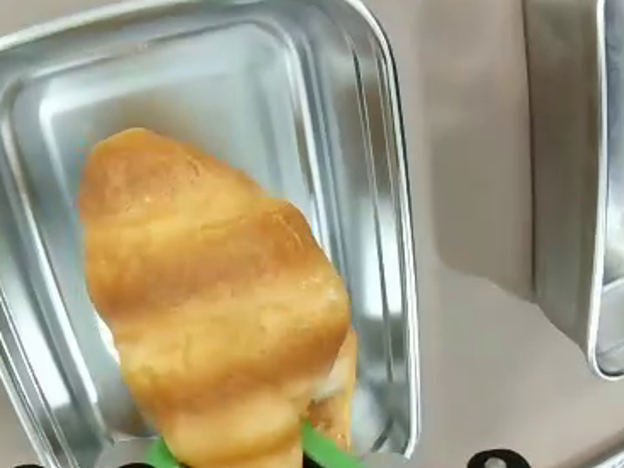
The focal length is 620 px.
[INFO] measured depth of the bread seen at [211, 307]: 4.2 inches
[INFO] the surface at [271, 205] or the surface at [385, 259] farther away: the surface at [385, 259]
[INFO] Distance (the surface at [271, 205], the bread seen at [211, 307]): 0.9 inches
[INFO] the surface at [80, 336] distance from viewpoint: 8.4 inches
